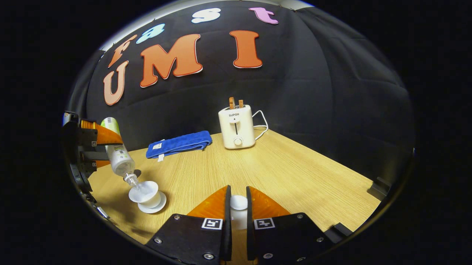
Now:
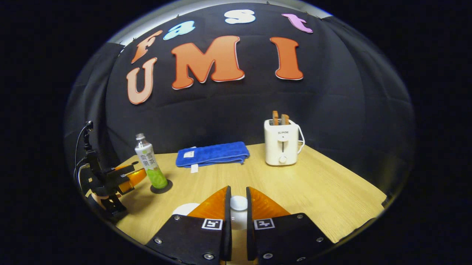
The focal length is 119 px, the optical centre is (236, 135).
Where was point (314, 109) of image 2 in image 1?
[276, 94]
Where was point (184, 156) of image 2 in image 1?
[153, 148]
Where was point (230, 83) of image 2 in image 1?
[191, 77]
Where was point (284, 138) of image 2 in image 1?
[235, 119]
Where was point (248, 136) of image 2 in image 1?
[212, 125]
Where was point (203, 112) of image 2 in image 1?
[168, 105]
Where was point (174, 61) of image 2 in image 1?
[143, 62]
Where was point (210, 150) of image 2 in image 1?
[176, 140]
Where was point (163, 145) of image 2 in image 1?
[136, 141]
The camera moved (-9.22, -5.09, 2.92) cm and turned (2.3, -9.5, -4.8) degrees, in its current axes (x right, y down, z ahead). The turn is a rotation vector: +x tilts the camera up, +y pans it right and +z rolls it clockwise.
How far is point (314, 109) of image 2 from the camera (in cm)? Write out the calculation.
Same point in image 1: (276, 94)
Lens distortion: too large to triangulate
Depth ≈ 58.4 cm
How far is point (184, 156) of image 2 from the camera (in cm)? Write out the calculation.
Same point in image 1: (153, 148)
Lens distortion: too large to triangulate
Depth ≈ 57.0 cm
